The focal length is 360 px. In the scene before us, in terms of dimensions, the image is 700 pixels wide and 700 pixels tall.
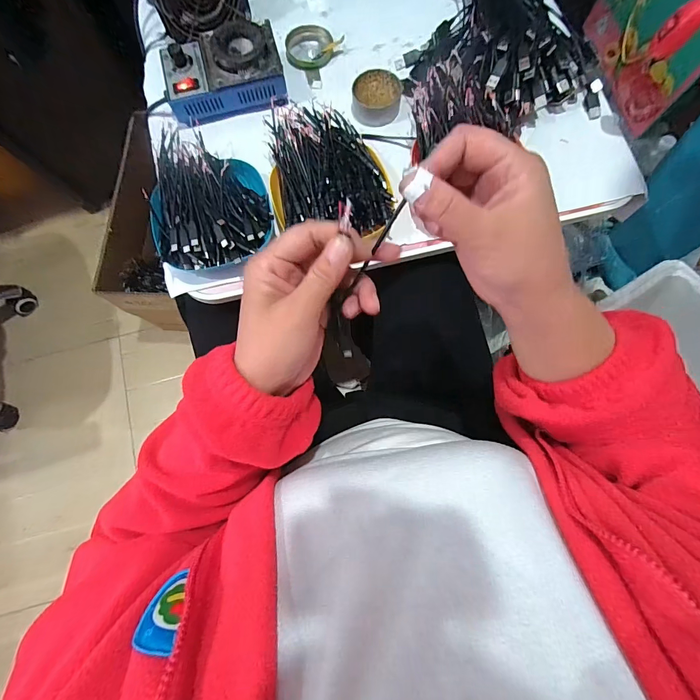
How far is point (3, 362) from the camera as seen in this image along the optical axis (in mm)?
935

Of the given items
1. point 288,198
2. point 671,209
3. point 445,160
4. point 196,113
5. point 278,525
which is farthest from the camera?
point 671,209

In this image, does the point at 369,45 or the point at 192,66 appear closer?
the point at 192,66

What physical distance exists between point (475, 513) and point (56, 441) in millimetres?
1083

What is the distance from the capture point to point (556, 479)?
0.246 metres

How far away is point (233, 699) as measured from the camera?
6.24 inches

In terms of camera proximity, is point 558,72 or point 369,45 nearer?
point 558,72

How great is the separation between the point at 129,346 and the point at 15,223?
613 mm

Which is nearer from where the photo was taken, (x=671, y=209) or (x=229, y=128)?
(x=229, y=128)

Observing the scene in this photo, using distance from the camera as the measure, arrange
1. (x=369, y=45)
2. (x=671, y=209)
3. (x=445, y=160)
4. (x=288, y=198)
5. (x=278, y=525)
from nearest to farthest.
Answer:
1. (x=445, y=160)
2. (x=278, y=525)
3. (x=288, y=198)
4. (x=369, y=45)
5. (x=671, y=209)

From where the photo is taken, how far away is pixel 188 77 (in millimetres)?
453

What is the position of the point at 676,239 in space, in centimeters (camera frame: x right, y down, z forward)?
(61.9, -21.0, 68.7)

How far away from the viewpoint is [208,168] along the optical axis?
1.397 feet

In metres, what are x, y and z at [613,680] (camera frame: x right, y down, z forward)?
(0.106, 0.133, 0.146)

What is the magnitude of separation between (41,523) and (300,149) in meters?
1.079

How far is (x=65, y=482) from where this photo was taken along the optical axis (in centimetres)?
91.5

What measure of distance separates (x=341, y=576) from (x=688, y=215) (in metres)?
0.842

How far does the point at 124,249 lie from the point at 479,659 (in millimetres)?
874

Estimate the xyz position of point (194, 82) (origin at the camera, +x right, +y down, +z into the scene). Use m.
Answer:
(-0.194, -0.333, 0.452)

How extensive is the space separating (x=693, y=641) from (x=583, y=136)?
0.534 m

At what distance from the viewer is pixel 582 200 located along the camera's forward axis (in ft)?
1.483

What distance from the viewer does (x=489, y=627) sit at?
0.180 m

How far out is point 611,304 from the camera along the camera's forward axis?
0.572 m
